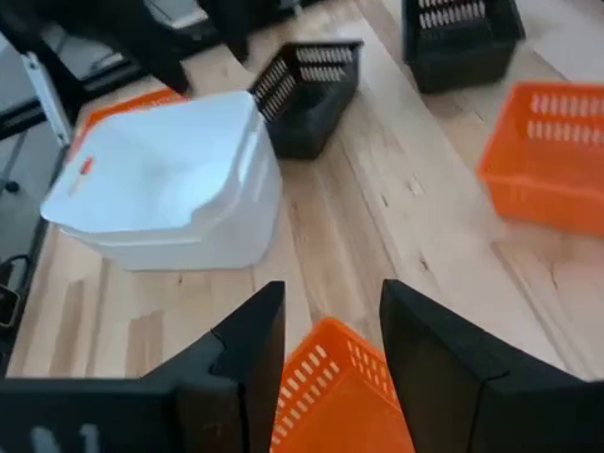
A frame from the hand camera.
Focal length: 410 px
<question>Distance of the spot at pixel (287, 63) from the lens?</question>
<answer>52.1 cm</answer>
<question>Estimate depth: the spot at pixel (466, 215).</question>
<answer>34.7 cm</answer>
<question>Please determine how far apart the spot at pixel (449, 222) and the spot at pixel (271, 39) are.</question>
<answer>45.5 cm</answer>
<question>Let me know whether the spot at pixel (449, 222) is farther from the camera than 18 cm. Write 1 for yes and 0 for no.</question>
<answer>1</answer>
